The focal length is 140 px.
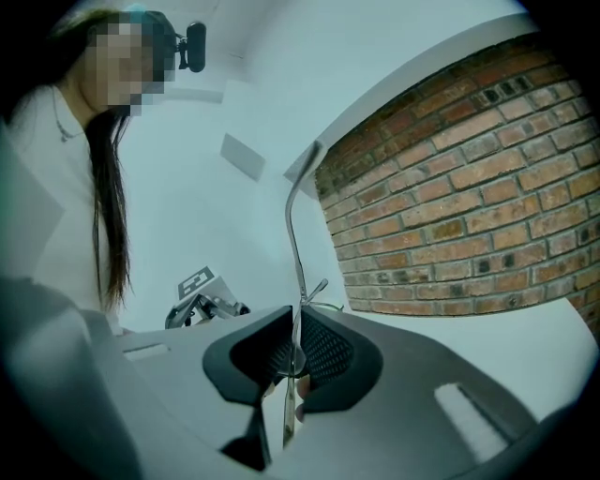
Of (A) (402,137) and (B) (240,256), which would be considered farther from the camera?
(B) (240,256)

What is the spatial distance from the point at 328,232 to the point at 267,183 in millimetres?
354

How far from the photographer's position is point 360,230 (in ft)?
1.678

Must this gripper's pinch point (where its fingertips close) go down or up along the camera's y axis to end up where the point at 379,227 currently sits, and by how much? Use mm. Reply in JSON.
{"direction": "up", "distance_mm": 87}

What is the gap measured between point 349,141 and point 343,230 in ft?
1.178

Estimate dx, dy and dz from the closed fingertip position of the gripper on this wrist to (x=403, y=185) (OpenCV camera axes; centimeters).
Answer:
(32.3, -21.3, 25.8)

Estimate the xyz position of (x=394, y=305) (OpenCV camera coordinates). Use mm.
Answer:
(339, 247, 430)

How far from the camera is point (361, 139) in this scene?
0.433m

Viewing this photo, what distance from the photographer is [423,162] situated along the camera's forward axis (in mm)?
304

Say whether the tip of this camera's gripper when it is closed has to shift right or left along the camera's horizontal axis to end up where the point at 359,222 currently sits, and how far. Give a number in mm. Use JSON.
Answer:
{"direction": "right", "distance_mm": 229}

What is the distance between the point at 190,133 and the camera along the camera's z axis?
1.650 ft

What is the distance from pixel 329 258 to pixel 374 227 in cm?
23.5

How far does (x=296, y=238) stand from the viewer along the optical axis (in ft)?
1.867

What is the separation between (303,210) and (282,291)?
347 millimetres

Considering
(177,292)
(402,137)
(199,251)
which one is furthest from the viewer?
(199,251)

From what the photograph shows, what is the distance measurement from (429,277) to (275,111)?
0.869 metres

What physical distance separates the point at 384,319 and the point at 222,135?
1.088 m

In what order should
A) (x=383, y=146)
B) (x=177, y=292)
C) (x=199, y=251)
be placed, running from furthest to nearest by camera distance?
1. (x=199, y=251)
2. (x=383, y=146)
3. (x=177, y=292)

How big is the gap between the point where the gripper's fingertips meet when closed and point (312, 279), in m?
0.471

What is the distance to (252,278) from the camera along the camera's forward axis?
0.501 metres

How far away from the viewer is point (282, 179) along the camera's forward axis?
1.959 feet

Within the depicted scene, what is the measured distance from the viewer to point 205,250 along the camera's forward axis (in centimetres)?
45.3

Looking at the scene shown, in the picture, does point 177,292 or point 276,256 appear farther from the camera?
point 276,256

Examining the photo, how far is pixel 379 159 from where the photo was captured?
406 millimetres

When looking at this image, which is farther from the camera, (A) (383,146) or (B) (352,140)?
(B) (352,140)

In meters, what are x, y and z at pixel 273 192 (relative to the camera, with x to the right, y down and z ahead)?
(-0.119, -0.193, 0.590)

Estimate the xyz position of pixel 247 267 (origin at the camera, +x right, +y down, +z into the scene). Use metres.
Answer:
(-0.198, 0.115, 0.505)
